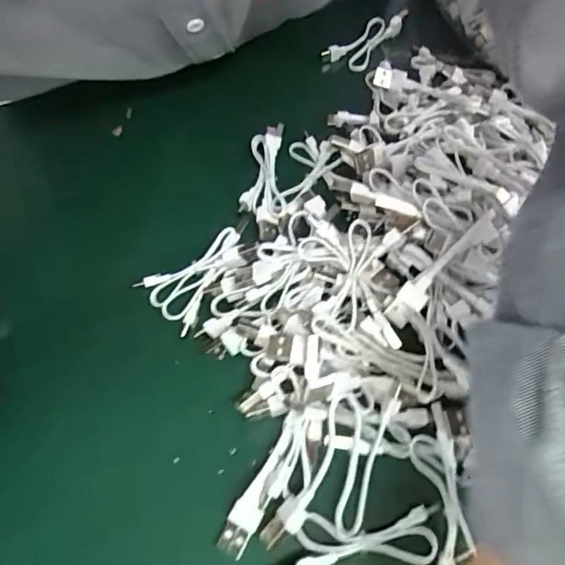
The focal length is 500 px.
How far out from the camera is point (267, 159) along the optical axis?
33.0 centimetres

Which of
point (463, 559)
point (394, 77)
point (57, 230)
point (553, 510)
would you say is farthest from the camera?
point (57, 230)

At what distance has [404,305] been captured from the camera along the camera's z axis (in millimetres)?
255

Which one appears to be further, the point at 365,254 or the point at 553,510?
the point at 365,254

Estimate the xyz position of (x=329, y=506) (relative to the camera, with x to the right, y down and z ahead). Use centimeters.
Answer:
(2.3, 10.5, 24.9)

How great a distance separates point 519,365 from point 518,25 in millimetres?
105

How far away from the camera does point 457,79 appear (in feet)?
1.10

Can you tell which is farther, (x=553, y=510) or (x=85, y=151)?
(x=85, y=151)

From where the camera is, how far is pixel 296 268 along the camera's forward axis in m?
0.28

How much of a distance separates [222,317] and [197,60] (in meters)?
0.18

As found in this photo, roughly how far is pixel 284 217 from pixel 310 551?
0.18m

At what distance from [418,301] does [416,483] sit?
0.09 meters

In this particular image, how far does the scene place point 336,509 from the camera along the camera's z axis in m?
0.24

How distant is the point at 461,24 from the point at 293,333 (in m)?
0.28

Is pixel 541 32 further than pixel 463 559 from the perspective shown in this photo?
No

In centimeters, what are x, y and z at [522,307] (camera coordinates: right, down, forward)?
(7.9, 0.8, 16.3)

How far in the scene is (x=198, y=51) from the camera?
1.066 ft

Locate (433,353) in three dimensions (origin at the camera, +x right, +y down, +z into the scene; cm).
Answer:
(7.5, 3.4, 25.1)

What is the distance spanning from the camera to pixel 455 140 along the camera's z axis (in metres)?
0.30

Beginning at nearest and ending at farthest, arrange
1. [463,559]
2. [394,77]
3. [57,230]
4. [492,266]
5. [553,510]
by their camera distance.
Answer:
[553,510], [463,559], [492,266], [394,77], [57,230]

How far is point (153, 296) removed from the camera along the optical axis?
1.006 ft

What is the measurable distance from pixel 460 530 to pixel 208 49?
12.33 inches

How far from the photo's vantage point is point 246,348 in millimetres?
282
